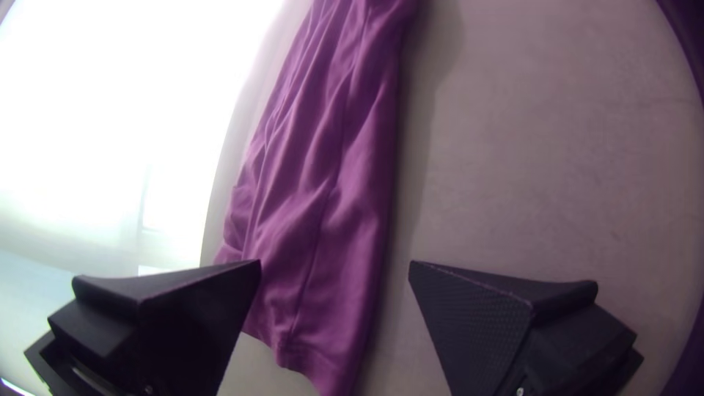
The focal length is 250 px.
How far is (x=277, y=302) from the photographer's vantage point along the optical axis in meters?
0.16

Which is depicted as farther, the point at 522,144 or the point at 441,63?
the point at 441,63

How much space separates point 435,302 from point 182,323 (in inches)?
3.29

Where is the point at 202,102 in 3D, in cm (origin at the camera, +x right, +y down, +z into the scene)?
(-29.1, -22.3, 47.5)

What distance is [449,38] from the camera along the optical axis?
0.382 feet

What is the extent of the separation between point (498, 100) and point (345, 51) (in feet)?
0.37

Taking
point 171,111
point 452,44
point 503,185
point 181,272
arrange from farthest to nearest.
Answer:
1. point 171,111
2. point 452,44
3. point 503,185
4. point 181,272

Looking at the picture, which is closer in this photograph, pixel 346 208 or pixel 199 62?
pixel 346 208

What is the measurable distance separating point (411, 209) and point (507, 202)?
4.8cm

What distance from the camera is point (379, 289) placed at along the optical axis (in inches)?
4.91

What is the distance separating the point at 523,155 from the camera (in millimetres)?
83

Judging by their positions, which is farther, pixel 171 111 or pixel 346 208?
pixel 171 111

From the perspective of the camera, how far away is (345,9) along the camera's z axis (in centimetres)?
17.2

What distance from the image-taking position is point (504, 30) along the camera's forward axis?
0.09 meters

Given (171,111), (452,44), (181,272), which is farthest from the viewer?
(171,111)

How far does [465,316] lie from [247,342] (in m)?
0.22

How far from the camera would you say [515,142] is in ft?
0.28

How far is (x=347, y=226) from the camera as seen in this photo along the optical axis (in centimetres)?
13.9

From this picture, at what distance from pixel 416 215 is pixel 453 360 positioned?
0.229 ft

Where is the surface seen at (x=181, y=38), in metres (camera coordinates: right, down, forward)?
(-0.353, -0.380, 0.412)

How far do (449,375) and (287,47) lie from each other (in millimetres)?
360

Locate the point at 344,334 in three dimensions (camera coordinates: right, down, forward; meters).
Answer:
(0.005, 0.072, 0.125)

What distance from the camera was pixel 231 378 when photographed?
235 mm
